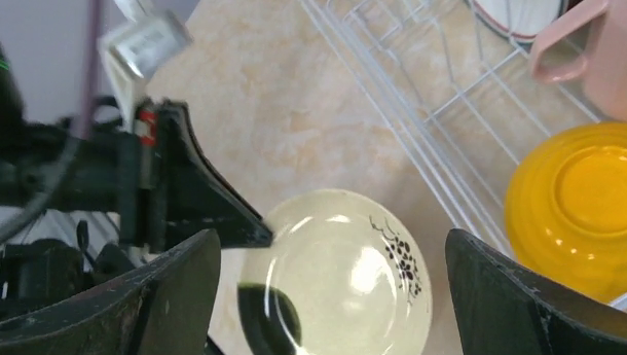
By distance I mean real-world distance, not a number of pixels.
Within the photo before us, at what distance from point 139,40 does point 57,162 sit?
87mm

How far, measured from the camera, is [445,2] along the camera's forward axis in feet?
1.451

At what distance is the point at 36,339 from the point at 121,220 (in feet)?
0.767

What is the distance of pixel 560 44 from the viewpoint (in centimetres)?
31.1

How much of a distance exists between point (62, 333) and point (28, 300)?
0.426 meters

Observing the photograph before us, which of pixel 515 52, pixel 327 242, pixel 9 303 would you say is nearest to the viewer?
pixel 327 242

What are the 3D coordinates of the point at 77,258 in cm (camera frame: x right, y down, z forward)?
(-24.3, 8.4, 47.6)

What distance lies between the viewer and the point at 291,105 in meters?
0.515

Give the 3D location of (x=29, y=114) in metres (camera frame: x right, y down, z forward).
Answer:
(-0.416, -0.092, 0.679)

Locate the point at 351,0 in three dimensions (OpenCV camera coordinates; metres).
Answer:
(0.045, -0.208, 0.519)

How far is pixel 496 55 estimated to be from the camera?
1.281ft

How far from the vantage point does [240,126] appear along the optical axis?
0.554 m

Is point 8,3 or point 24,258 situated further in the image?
point 8,3

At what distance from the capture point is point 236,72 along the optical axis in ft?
1.944

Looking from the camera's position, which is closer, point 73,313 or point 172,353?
point 73,313

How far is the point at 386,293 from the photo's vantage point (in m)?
0.305

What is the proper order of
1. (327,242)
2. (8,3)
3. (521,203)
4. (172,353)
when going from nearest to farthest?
(172,353), (521,203), (327,242), (8,3)

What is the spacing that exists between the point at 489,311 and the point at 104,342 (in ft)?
0.269

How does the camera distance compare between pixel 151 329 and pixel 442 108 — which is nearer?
pixel 151 329

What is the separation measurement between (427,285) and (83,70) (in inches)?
25.29

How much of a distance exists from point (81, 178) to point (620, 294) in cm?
32.9

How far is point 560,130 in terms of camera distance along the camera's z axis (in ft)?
1.108

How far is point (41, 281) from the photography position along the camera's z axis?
1.430 ft
